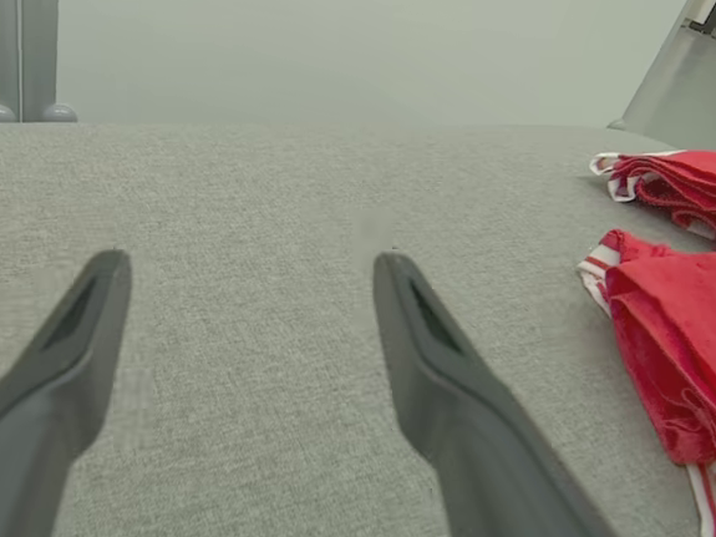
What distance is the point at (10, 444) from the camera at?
Around 6.3 cm.
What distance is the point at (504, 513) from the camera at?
Around 7.0 cm.
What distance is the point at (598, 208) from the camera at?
Around 44.1 cm.
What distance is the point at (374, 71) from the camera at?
Around 80.9 cm.
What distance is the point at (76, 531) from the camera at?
Around 15.8 cm.
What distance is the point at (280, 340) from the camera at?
Around 24.0 cm.
